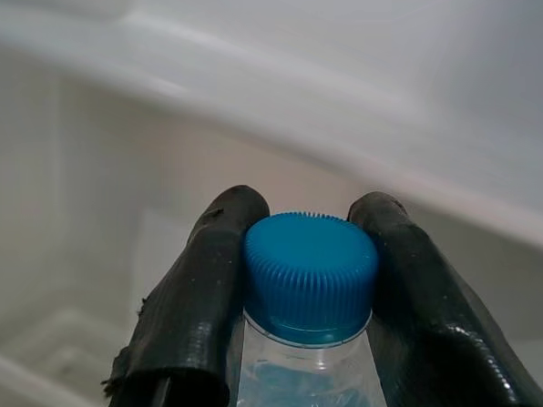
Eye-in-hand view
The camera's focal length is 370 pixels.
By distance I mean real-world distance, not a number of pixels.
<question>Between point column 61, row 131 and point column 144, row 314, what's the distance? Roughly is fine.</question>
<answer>197 mm</answer>
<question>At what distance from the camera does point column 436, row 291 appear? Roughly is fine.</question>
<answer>61 mm</answer>
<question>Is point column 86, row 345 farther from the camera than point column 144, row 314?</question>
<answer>yep</answer>
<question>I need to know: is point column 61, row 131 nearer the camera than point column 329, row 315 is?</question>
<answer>nope</answer>
